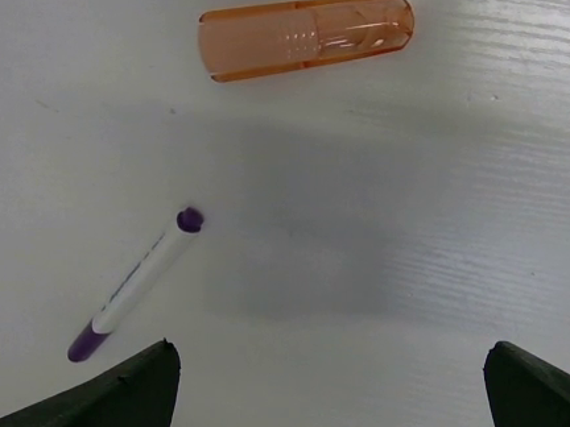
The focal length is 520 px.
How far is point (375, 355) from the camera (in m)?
0.271
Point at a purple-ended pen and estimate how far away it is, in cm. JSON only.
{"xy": [182, 229], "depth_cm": 24.5}
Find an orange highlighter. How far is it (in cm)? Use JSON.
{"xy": [247, 42], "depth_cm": 20.4}
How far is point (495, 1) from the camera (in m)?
0.195
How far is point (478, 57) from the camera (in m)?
0.204
